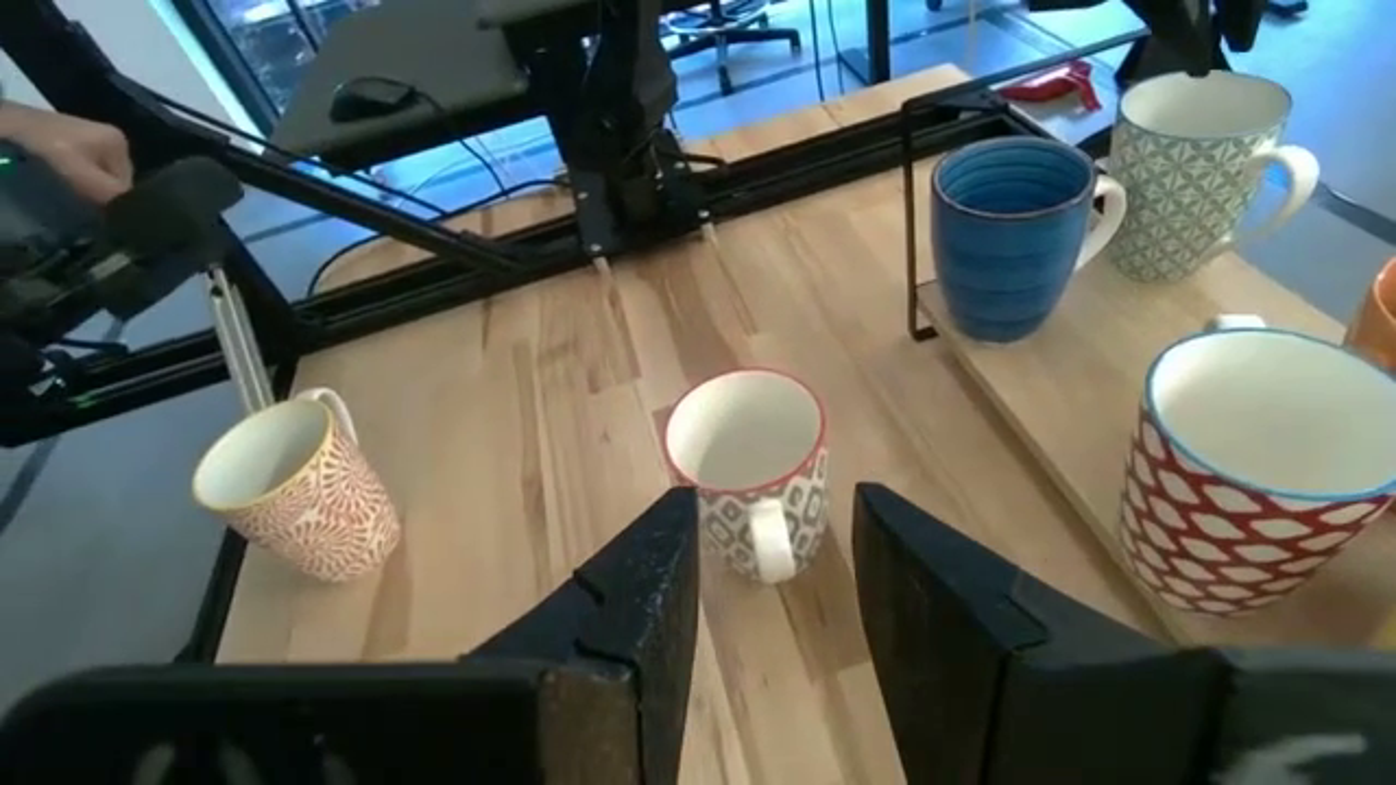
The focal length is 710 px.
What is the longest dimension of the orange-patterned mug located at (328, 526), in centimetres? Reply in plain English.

Roughly 11.9 centimeters.

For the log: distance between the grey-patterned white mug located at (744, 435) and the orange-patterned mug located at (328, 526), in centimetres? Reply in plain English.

~26.4 centimeters

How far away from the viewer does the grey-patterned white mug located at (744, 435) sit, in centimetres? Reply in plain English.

Looks like 40.3 centimeters.

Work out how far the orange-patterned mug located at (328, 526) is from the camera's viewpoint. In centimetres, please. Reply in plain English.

Close to 43.4 centimeters.

